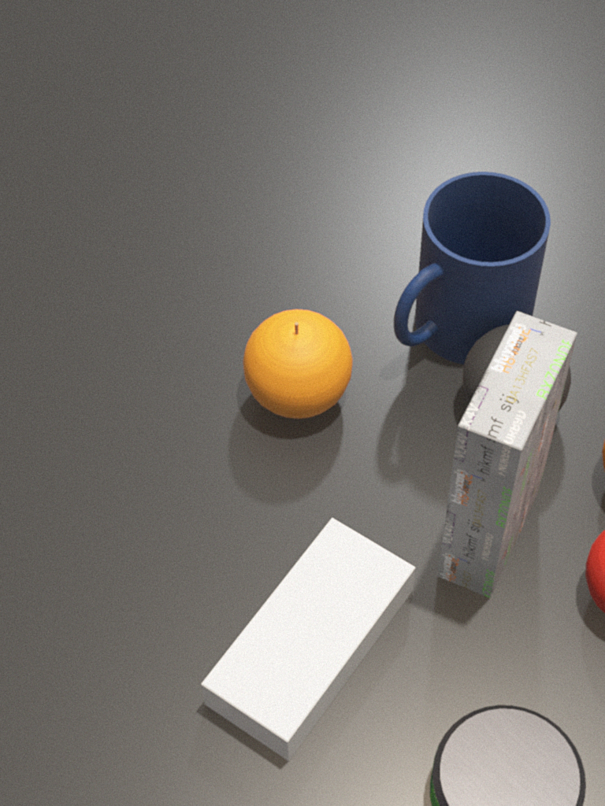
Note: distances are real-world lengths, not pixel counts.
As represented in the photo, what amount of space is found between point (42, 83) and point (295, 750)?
0.612 m

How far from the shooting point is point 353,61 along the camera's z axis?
1143 millimetres

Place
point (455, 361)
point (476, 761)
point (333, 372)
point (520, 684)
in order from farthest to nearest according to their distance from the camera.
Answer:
1. point (455, 361)
2. point (333, 372)
3. point (520, 684)
4. point (476, 761)

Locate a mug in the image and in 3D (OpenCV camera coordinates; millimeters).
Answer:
[467, 286], at (108, -76, 895)

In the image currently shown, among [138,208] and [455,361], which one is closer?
[455,361]

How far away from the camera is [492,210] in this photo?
94.6 centimetres

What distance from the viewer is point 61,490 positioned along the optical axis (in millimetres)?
909

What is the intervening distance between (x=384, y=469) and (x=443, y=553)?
0.306 feet

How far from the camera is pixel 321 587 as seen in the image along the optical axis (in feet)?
2.723

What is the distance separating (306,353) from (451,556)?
16.2 cm

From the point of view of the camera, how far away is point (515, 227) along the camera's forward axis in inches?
37.32

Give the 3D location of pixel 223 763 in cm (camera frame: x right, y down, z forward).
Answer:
(-4.6, 21.1, 80.1)

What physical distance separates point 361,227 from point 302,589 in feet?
1.067

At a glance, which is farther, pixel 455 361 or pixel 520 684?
pixel 455 361

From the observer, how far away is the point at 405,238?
3.382 feet

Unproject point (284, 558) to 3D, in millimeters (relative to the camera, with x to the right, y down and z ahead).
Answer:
(-11, 100, 878)

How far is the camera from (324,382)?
89.4 cm

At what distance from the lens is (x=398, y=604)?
846 mm
